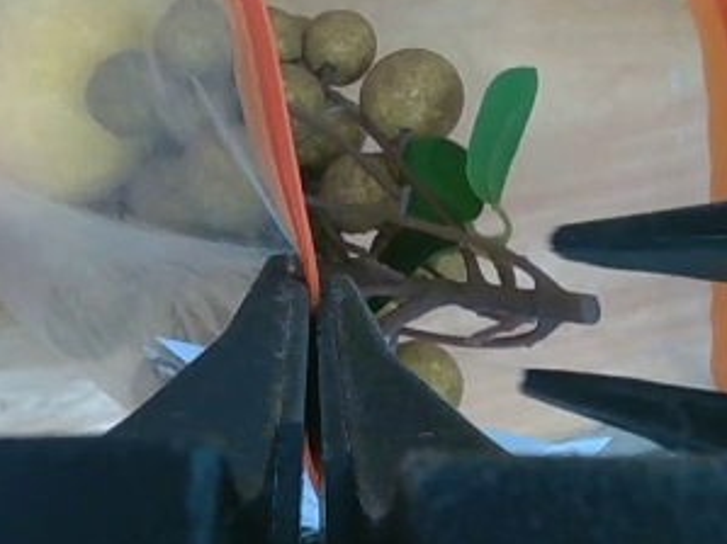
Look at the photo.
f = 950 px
which one closer to camera, pixel (572, 377) or pixel (365, 353)? pixel (365, 353)
I'm checking: pixel (682, 86) further than 100 centimetres from the camera? nope
For this image, determine the depth of pixel (686, 343). In centimeters, please. about 54.5 centimetres
How far is pixel (365, 353) located from pixel (682, 86), in centimeters? about 46.8 centimetres
Out of pixel (647, 8) and pixel (297, 336), which one is the farther away? pixel (647, 8)
